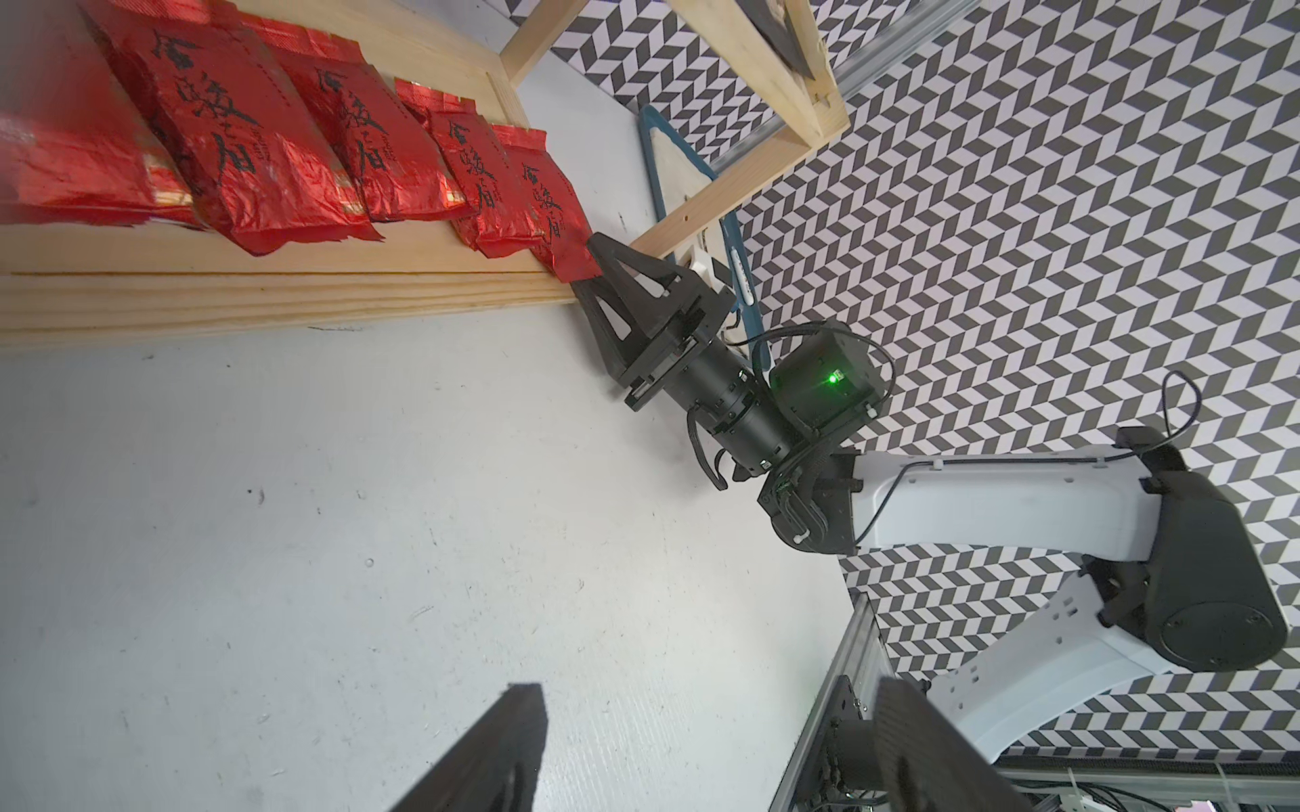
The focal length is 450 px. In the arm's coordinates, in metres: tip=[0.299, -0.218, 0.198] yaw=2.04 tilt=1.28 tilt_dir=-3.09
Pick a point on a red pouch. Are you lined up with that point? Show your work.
Red pouch: pixel (214, 94)
Going straight down, the gripper lands at: (334, 730)
Error right in the picture: about -0.132 m
Error up in the picture: about 0.184 m
Picture right, in the arm's axes = (cos(yaw), sin(yaw)) = (cos(2.04), sin(2.04)) = (-0.452, 0.892)
Picture up, in the arm's axes = (-sin(yaw), cos(yaw)) = (-0.892, -0.452)
Move = error right * picture right + error up * picture up = -0.132 * (-0.452, 0.892) + 0.184 * (-0.892, -0.452) = (-0.104, -0.201) m
New position = tip + move = (0.299, -0.218) + (-0.104, -0.201) = (0.195, -0.419) m
Distance to move = sqrt((-0.104)^2 + (-0.201)^2) = 0.226 m
Lined up (within 0.02 m)? 0.226 >= 0.02, so no
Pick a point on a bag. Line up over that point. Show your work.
Bag: pixel (562, 252)
Going straight down, the gripper lands at: (334, 730)
Error right in the picture: about 0.022 m
Error up in the picture: about 0.276 m
Picture right, in the arm's axes = (cos(yaw), sin(yaw)) = (cos(2.04), sin(2.04)) = (-0.452, 0.892)
Picture up, in the arm's axes = (-sin(yaw), cos(yaw)) = (-0.892, -0.452)
Move = error right * picture right + error up * picture up = 0.022 * (-0.452, 0.892) + 0.276 * (-0.892, -0.452) = (-0.256, -0.105) m
New position = tip + move = (0.299, -0.218) + (-0.256, -0.105) = (0.043, -0.323) m
Distance to move = sqrt((-0.256)^2 + (-0.105)^2) = 0.277 m
Lined up before the move (within 0.02 m)? 0.277 >= 0.02, so no
